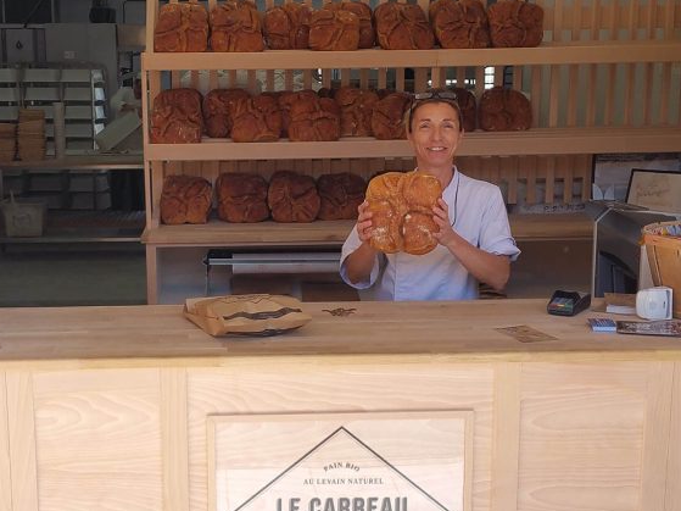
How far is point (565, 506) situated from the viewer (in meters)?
2.23

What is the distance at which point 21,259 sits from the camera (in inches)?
358

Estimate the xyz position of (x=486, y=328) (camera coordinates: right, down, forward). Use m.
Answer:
(0.35, 0.17, 2.36)

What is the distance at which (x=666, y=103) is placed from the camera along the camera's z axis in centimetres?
499

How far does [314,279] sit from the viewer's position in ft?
16.8

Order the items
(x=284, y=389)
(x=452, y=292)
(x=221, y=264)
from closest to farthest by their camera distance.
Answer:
(x=284, y=389), (x=452, y=292), (x=221, y=264)

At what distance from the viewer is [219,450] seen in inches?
83.6

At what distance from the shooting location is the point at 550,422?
2.19 m

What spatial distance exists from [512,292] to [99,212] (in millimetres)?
6361

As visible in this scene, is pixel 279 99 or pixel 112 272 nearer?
pixel 279 99

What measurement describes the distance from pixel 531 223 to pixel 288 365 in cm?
298

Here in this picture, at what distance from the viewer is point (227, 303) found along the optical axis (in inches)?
91.7

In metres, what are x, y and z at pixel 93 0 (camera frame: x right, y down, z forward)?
(-3.55, -3.66, 14.04)

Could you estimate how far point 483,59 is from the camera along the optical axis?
4686 mm

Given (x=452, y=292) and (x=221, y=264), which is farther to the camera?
(x=221, y=264)

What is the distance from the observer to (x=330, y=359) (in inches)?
83.3

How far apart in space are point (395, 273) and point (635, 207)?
6.28ft

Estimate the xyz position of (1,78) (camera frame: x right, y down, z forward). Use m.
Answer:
(-4.07, -2.12, 11.71)

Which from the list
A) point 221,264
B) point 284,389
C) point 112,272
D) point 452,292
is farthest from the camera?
point 112,272

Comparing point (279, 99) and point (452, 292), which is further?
point (279, 99)

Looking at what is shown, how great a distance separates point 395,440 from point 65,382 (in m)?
0.72

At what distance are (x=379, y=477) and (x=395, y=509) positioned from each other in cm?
8

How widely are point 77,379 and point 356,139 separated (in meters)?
2.85
